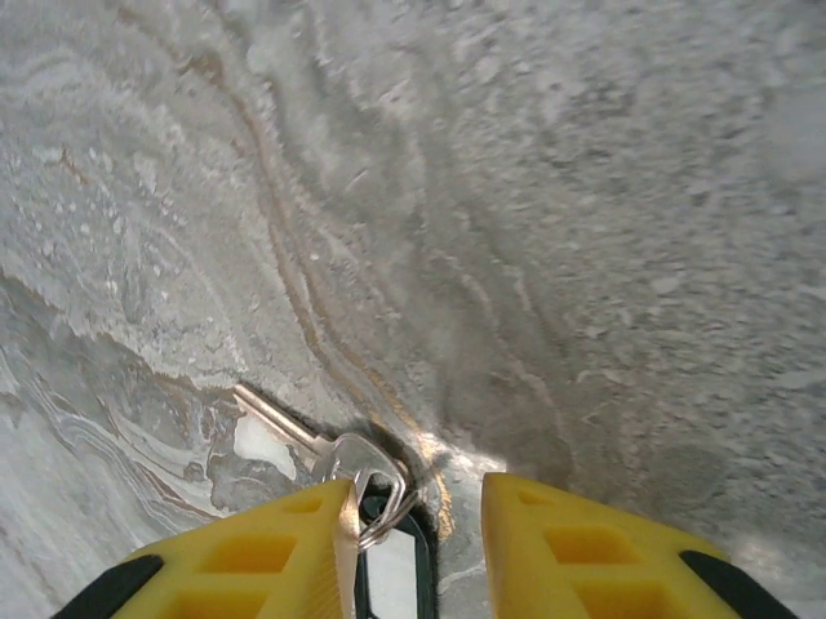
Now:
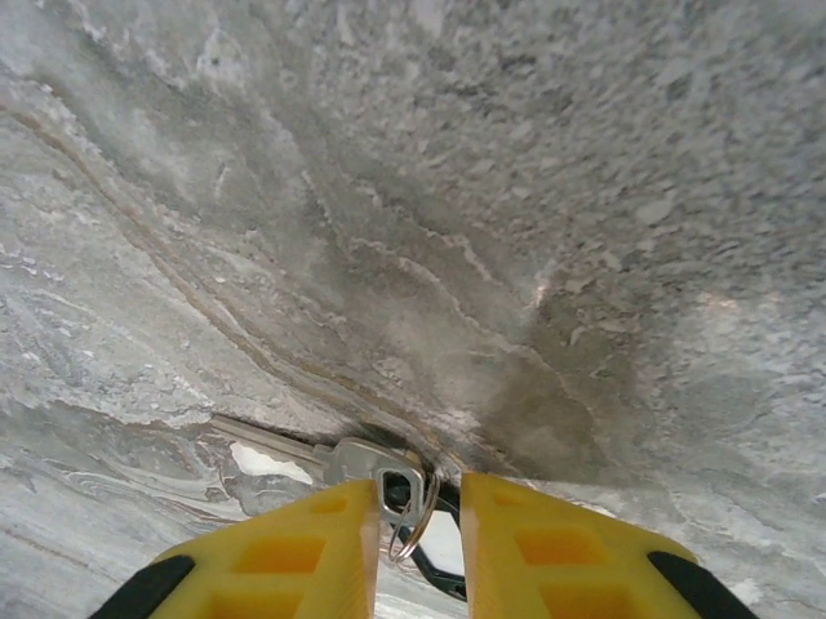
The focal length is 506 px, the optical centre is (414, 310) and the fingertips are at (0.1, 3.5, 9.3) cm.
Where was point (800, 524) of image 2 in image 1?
out of view
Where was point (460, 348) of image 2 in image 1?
[483, 367]
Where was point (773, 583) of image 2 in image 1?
out of view
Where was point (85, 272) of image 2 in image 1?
[207, 223]
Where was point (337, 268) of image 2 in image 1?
[412, 271]
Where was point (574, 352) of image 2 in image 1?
[576, 393]
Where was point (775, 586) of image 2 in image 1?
out of view
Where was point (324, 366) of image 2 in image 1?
[363, 357]
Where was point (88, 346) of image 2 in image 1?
[168, 288]
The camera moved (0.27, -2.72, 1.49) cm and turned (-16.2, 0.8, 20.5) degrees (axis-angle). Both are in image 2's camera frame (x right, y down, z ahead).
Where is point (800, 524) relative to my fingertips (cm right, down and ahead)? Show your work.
Match in image 1: out of view, so can't triangulate
Depth ≈ 8.1 cm
Right of the camera = (x - centre x) * depth / focal length = (800 - 414) * 8.1 / 506 = 6.2 cm
Down from the camera = (y - centre y) * depth / focal length = (524 - 310) * 8.1 / 506 = 3.4 cm
Offset = (right, down, depth) - fingertips = (6.2, 3.4, 8.1) - (0.1, 3.5, 9.3) = (6.1, -0.1, -1.2) cm
Between the fingers? no
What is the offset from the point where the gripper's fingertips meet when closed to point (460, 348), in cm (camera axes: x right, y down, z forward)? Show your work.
Match in image 1: (483, 367)
Lens distortion: small
With the camera's turn undone = (483, 367) rotated by (16.2, -0.8, -20.5) degrees = (467, 199)
Disparity in y = 199 - 348 = -149 px
Pixels from centre = 199 - 310 = -111 px
Depth = (focal length * move down - pixels from centre * move ahead) / disparity = (506 * (-2.72) - (-111) * 1.49) / (-149) = (-1376.32 - (-165.39)) / (-149) = -1210.93 / (-149) = 8.1 cm
Right of the camera = (x - centre x) * depth / focal length = (460 - 414) * 8.1 / 506 = 0.7 cm
Down from the camera = (y - centre y) * depth / focal length = (348 - 310) * 8.1 / 506 = 0.6 cm
Offset = (right, down, depth) - fingertips = (0.7, 0.6, 8.1) - (0.1, 3.5, 9.3) = (0.6, -2.9, -1.2) cm
Between the fingers? no
